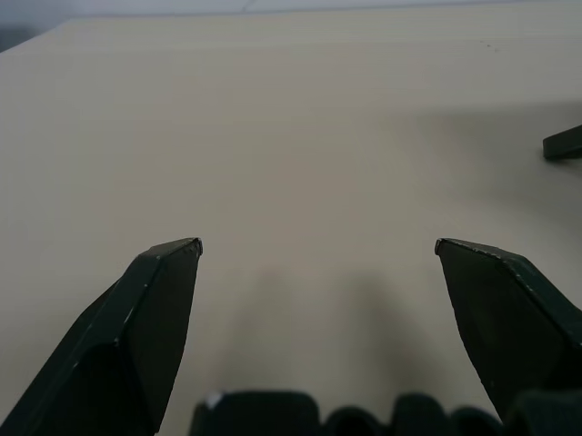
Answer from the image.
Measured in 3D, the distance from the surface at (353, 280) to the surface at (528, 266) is 6.1 centimetres.
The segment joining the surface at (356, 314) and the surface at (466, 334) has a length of 3.7 centimetres.
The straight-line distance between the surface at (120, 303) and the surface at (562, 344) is 7.6 centimetres.
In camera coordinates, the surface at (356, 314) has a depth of 11.5 centimetres.
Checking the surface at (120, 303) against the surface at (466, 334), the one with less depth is the surface at (120, 303).
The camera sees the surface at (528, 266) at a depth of 7.2 centimetres.
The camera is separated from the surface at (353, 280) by 12.5 centimetres.
